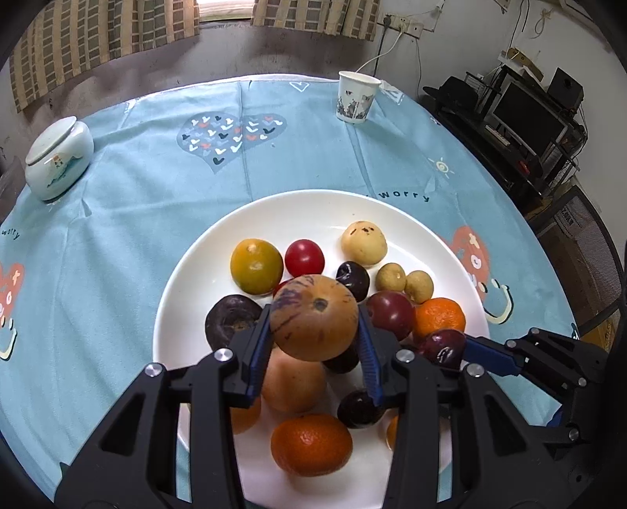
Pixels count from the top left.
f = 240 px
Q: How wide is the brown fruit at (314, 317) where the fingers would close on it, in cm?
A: 3.9 cm.
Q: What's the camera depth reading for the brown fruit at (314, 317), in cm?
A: 9.6 cm.
